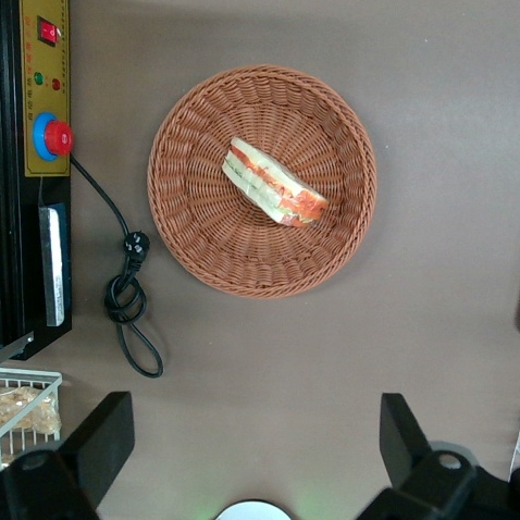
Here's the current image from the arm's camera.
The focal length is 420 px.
If the red button @ <61, 137> were pushed sideways until it fit snugly against the sandwich, which way would it travel in the photo, right or left?

right

Which side of the sandwich, right or left from the camera's view, is nearer to the red button @ <61, 137> for a hand to reach in?

left

If a lidar swept both from the same distance, which of the round reddish-brown wicker basket @ <202, 226> or the sandwich would it hit with more beams?

the round reddish-brown wicker basket

Would a sleeve tailored to the round reddish-brown wicker basket @ <202, 226> be too loose on the sandwich?

yes

